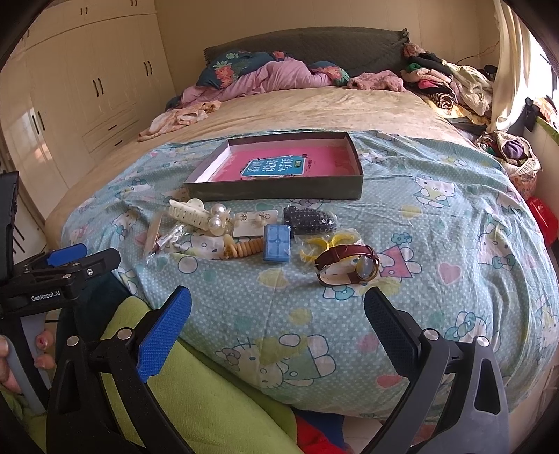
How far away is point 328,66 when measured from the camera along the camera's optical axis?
1231 mm

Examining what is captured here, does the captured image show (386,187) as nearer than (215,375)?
No

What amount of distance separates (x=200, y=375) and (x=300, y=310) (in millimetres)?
140

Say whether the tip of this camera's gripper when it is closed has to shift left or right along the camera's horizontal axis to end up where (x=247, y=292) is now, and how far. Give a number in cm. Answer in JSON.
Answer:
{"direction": "left", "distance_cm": 3.6}

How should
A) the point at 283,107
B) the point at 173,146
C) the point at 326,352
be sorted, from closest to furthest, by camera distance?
the point at 326,352 → the point at 173,146 → the point at 283,107

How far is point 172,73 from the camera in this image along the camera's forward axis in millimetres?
2124

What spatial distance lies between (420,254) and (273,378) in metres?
0.23

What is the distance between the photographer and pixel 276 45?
5.055 feet

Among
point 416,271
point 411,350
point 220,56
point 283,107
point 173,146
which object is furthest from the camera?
point 220,56

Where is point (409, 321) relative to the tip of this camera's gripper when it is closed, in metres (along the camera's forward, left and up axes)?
(-0.057, -0.055, -0.002)

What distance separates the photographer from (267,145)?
0.50 m

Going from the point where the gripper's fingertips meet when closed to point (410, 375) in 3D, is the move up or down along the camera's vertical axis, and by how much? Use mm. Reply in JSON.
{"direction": "down", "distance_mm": 18}

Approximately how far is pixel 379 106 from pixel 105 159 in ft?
5.06

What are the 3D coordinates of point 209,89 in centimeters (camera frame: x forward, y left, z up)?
(128.9, 50.9, 104.1)

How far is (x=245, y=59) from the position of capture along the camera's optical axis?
48.99 inches

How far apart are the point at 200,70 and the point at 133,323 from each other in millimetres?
2949

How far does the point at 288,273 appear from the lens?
248mm

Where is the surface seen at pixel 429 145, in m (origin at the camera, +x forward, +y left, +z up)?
(0.437, -0.408, 0.224)

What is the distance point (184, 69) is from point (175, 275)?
9.977 ft

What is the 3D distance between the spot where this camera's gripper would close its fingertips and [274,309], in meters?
0.10

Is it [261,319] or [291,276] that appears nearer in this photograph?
[261,319]

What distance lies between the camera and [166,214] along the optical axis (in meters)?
0.36

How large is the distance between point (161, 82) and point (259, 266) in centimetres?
308.8

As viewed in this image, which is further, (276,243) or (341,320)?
(276,243)

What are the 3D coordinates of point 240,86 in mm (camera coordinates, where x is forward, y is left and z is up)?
(1348, 280, 1079)

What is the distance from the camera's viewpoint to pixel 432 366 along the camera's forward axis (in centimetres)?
4.5

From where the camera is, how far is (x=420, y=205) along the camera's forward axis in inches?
10.90
